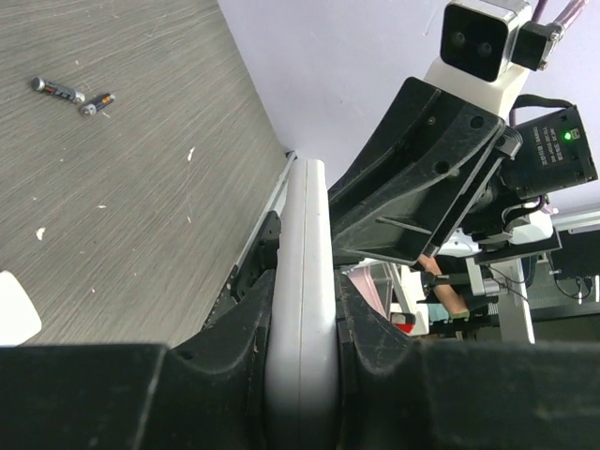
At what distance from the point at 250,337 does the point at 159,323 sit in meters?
0.355

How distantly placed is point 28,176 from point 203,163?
24.2cm

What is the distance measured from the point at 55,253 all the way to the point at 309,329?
0.990 ft

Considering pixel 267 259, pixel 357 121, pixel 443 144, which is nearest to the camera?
pixel 443 144

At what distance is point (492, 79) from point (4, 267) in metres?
0.344

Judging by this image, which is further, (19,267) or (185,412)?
(19,267)

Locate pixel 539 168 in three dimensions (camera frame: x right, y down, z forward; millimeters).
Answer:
(168, -40, 277)

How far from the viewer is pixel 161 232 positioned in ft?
1.438

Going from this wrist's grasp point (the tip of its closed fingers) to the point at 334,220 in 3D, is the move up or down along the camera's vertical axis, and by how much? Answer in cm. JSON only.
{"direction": "up", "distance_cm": 2.1}

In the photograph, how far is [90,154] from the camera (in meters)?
0.373

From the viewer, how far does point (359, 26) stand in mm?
681

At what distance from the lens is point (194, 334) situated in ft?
1.475

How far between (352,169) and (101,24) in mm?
348

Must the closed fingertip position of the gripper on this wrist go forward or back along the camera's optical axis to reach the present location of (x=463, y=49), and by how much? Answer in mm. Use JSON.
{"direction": "forward", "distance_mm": 89}

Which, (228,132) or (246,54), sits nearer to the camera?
(228,132)

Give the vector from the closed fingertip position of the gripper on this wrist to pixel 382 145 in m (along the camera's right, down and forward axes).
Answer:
(0.048, -0.065, 0.087)

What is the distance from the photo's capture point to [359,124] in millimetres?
779

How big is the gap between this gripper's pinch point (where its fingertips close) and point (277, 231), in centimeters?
52.9

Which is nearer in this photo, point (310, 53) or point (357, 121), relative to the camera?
point (310, 53)

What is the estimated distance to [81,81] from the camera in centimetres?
38.0

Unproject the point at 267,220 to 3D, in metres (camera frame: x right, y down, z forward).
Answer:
(-0.052, -0.007, 0.662)

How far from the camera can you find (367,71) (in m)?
0.720

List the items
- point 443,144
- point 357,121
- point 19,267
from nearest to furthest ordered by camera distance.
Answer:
point 443,144
point 19,267
point 357,121

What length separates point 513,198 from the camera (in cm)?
33.3

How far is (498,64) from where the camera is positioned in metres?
0.227

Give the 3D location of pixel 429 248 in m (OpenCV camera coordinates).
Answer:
(0.084, 0.015, 0.258)

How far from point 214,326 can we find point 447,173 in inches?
6.66
